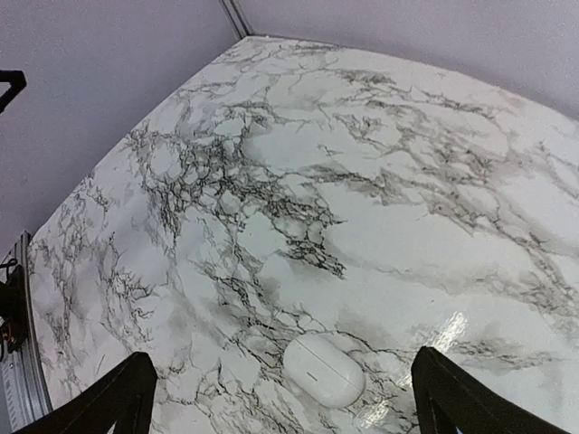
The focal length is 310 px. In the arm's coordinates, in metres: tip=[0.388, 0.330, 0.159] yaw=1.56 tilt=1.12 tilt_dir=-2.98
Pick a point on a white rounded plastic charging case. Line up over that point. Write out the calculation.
White rounded plastic charging case: at (332, 379)
Where the gripper would land: (343, 392)
Error right in the picture ≈ -0.007 m
Error up in the picture ≈ 0.010 m
Picture right, in the arm's axes = (cos(yaw), sin(yaw)) = (cos(1.56), sin(1.56)) = (0.011, 1.000)
Picture up, in the arm's axes = (-sin(yaw), cos(yaw)) = (-1.000, 0.011)
Move = error right × picture right + error up × picture up = -0.007 × (0.011, 1.000) + 0.010 × (-1.000, 0.011) = (-0.010, -0.007) m
Target = tip + move = (0.388, 0.330) + (-0.010, -0.007) = (0.378, 0.323) m
Length of the move = √((-0.010)² + (-0.007)²) = 0.012 m
Lined up before moving (within 0.02 m)? 0.012 < 0.02, so yes
